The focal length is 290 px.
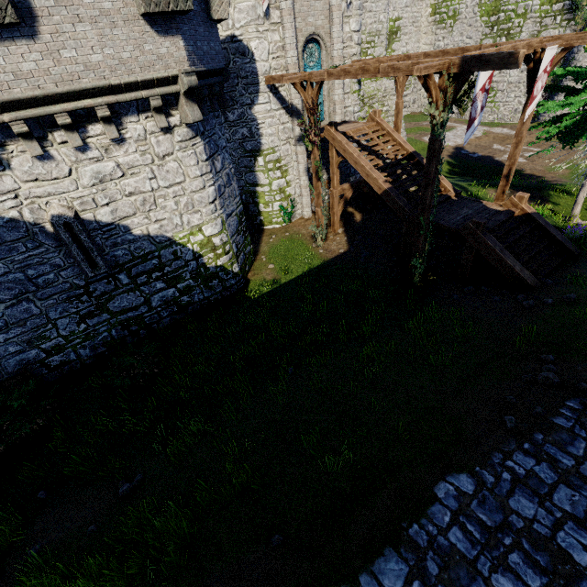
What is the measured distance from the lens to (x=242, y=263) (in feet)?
47.4

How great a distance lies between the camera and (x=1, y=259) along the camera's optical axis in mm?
8703

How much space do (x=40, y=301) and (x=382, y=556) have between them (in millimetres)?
11711

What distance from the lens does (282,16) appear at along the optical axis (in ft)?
43.6

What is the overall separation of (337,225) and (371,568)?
15.2 m

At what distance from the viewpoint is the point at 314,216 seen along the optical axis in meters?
19.2

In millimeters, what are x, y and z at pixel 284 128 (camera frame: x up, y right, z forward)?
(9045, -479, 16125)

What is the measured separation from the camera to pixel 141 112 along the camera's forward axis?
29.6 feet

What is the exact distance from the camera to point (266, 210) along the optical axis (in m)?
18.4

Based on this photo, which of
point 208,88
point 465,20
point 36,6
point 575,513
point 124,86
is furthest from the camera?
point 465,20

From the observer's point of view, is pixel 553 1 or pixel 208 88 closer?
pixel 208 88

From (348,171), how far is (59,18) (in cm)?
1619

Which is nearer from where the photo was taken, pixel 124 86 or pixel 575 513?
pixel 575 513

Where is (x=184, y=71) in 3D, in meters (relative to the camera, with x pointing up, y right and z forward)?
(6.47, -3.18, 8.58)

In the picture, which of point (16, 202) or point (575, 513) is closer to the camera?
point (575, 513)

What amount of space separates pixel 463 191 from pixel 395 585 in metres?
17.8

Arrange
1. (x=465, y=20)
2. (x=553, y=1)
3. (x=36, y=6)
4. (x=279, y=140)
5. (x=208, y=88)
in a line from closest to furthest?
(x=36, y=6), (x=208, y=88), (x=279, y=140), (x=553, y=1), (x=465, y=20)

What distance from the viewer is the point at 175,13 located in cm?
798

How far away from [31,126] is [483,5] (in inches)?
1539

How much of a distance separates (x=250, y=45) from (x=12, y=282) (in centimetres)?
1367

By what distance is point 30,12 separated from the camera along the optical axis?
262 inches

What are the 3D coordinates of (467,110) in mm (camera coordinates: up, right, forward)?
(20281, 19265, 32531)

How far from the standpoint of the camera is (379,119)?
50.1 ft
